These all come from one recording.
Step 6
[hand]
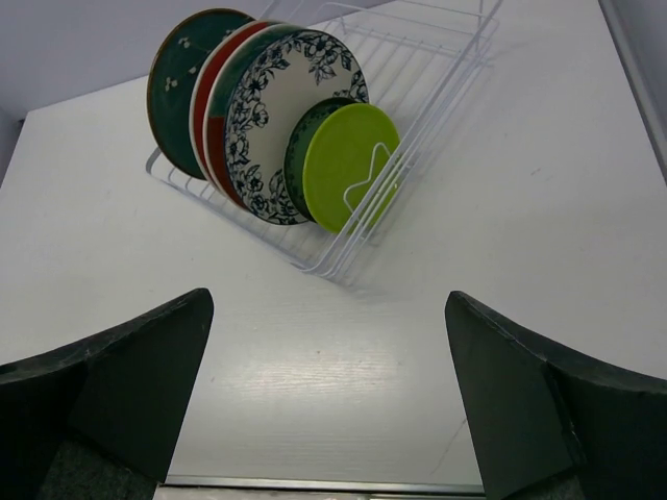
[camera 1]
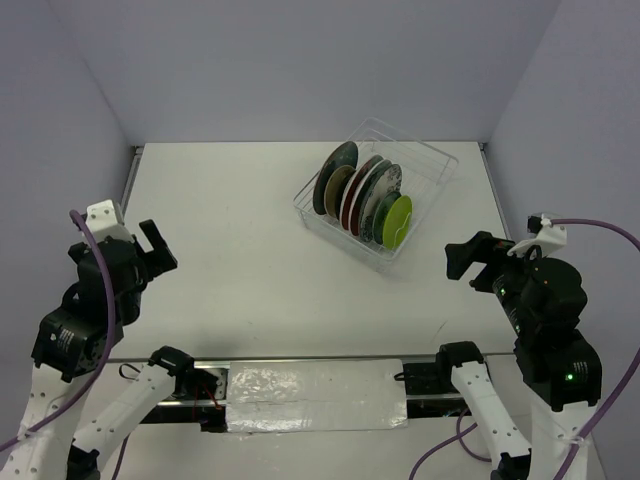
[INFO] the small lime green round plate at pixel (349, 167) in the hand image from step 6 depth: 454 mm.
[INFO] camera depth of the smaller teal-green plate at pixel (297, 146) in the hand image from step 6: 439 mm.
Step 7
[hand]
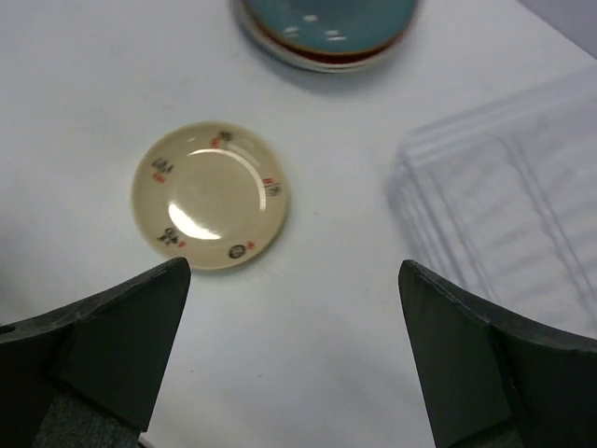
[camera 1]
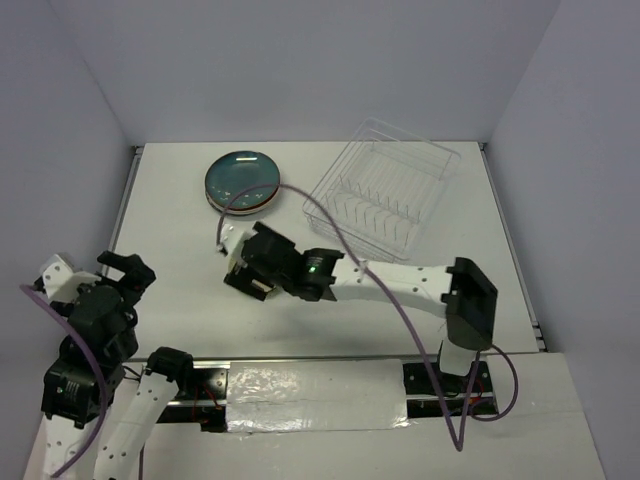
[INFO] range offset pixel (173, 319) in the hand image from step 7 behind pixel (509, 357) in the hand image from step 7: 67 mm.
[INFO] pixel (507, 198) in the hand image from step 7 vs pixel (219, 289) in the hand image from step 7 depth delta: 64 mm.
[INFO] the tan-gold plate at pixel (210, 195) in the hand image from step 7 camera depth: 383 mm.
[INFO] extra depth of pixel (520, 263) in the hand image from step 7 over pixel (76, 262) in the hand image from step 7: 67 mm.
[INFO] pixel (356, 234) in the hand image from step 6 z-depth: 501 mm.
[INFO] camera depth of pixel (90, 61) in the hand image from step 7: 394 mm.
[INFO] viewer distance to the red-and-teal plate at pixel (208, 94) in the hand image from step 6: 398 mm.
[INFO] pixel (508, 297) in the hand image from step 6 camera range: 442 mm.
